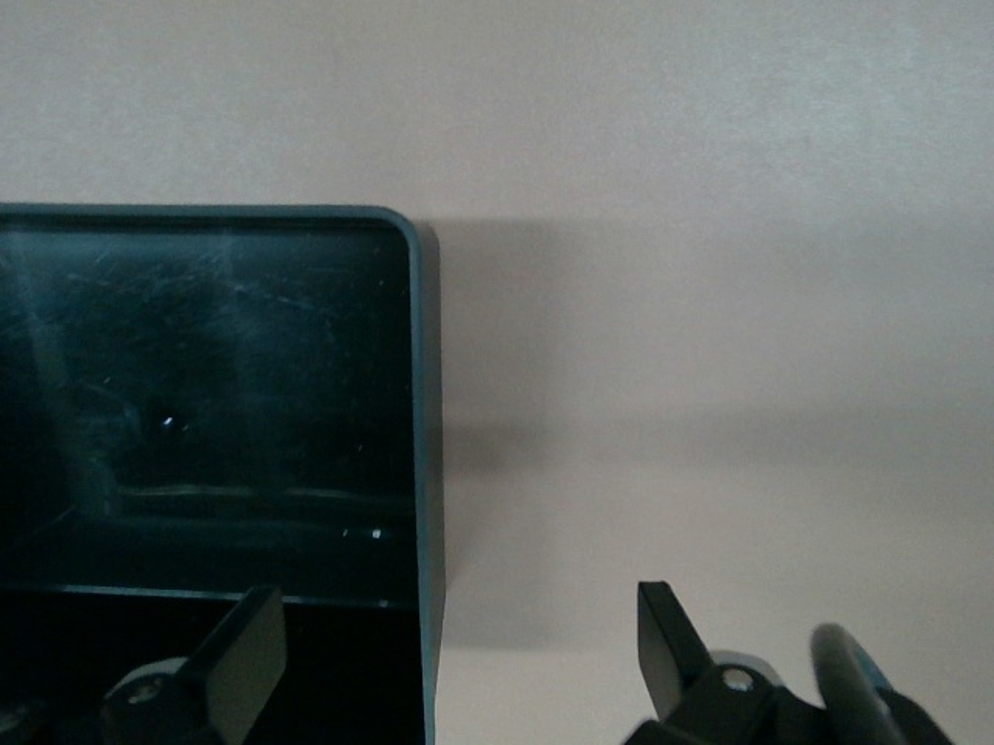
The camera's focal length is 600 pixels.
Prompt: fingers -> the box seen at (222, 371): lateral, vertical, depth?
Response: 13.1 centimeters to the left, 4.4 centimeters up and 15.1 centimeters forward

